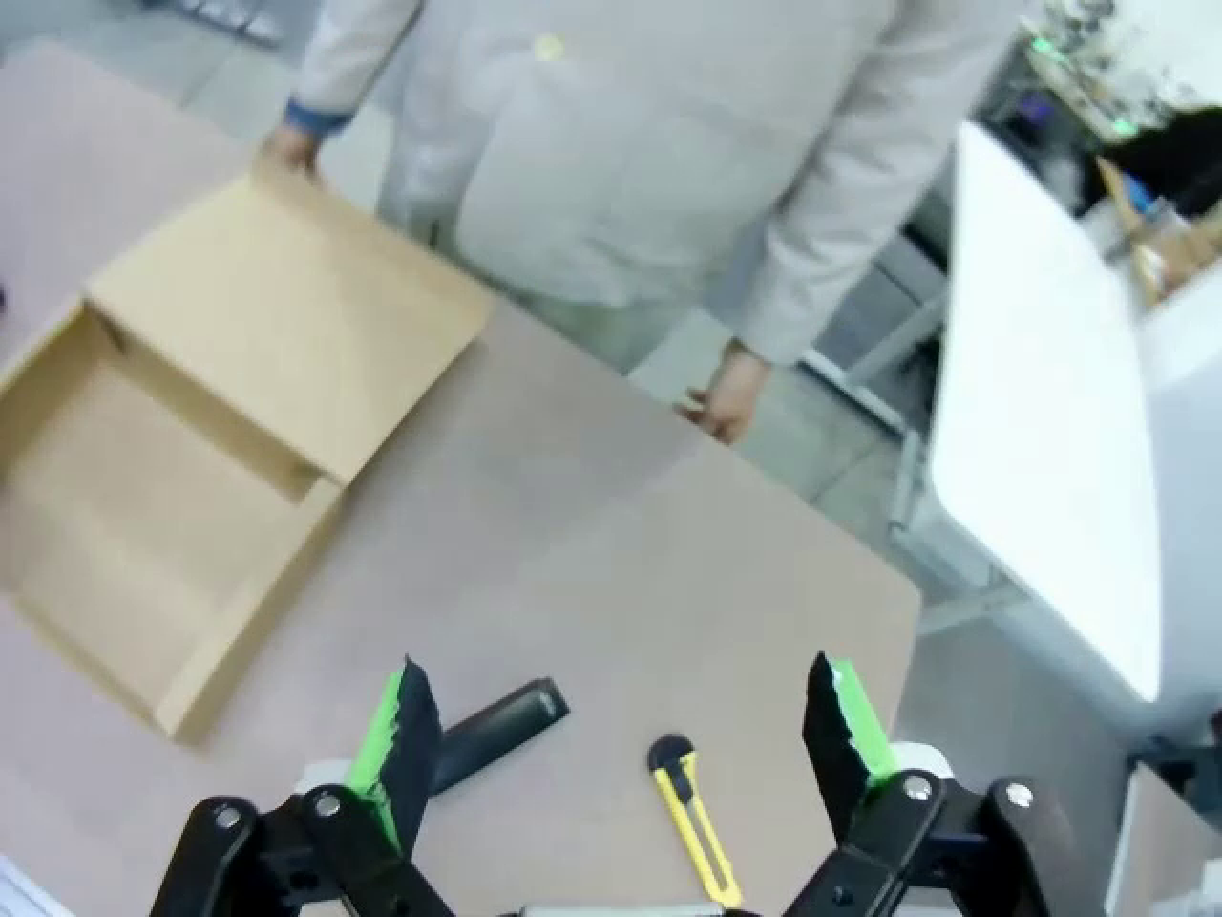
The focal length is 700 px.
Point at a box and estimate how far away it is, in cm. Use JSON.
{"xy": [289, 316], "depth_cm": 42.0}
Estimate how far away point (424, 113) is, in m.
0.542
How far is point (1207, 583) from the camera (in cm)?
134.8
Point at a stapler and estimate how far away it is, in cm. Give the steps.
Pixel: (493, 728)
Endpoints: (477, 712), (503, 755)
Size in pixels = √((503 − 477)² + (755 − 712)²) = 50 px
Real size ≈ 3.1 cm
Distance = focal length × real size / size in pixels = 700 × 3.1 / 50 = 43.4 cm
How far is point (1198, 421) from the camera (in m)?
1.126
